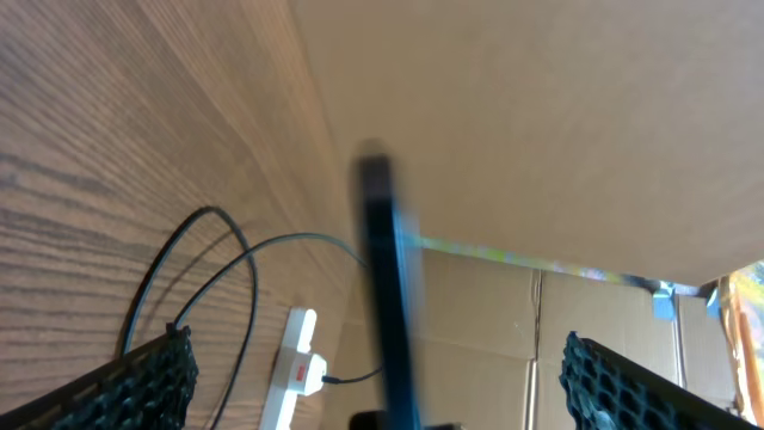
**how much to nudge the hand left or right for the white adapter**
4.1 inches to the left.

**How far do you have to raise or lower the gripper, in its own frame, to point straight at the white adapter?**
12.4 inches down.

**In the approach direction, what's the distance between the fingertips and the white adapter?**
11.2 inches.

